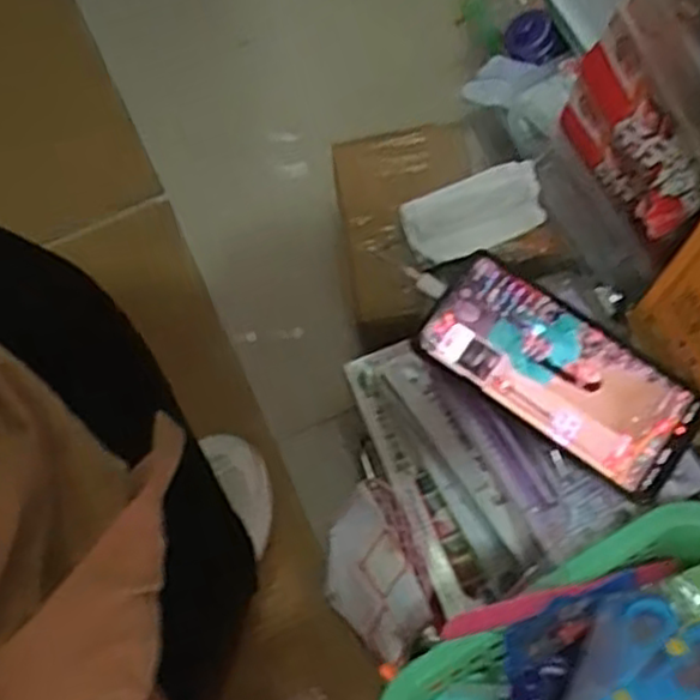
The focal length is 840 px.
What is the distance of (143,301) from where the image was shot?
31.56 inches

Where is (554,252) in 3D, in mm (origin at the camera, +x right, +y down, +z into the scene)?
(128, -61, 526)

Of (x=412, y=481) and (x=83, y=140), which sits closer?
(x=412, y=481)

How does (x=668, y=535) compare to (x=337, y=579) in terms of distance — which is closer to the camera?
(x=668, y=535)

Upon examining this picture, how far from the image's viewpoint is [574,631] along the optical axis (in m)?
0.455

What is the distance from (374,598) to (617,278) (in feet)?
1.000

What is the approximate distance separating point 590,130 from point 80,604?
1.412 ft

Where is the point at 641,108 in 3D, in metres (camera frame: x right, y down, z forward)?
(0.162, -0.134, 0.468)

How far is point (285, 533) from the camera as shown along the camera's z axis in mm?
711

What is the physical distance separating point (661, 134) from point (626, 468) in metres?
0.185

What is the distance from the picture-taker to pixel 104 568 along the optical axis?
24.9cm

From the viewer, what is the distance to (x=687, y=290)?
0.452 m

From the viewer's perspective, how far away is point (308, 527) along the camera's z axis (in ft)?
2.328

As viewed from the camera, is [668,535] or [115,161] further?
[115,161]

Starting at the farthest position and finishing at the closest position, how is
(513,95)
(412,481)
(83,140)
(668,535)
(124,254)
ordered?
(83,140)
(124,254)
(513,95)
(412,481)
(668,535)

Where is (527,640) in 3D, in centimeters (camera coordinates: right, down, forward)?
(9.7, 15.8, 45.1)

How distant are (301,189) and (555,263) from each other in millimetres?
352

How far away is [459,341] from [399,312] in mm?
206

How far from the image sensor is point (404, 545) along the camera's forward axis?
63.3 centimetres

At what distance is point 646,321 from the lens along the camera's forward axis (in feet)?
1.674

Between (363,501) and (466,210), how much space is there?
0.250m

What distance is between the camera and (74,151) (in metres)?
1.196

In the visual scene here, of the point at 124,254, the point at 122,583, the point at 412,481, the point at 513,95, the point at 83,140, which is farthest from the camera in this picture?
the point at 83,140
